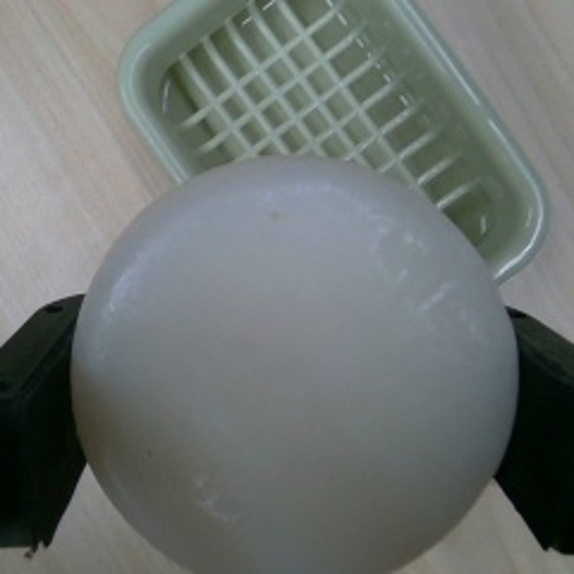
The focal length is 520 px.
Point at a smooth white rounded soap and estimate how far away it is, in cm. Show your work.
Location: (297, 352)
Opposite edges: (72, 365), (515, 365)
Apparent size = 515 - 72 = 443 px
Physical size ≈ 6.4 cm
Depth = focal length × physical size / apparent size = 520 × 6.4 / 443 = 7.5 cm
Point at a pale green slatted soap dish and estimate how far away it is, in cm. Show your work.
Location: (328, 77)
Opposite edges: (132, 40), (527, 163)
Apparent size = √((527 - 132)² + (163 - 40)²) = 414 px
Physical size ≈ 11.8 cm
Depth = focal length × physical size / apparent size = 520 × 11.8 / 414 = 14.8 cm
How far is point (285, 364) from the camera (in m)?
0.069
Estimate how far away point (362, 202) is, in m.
0.070
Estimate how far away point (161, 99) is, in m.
0.159
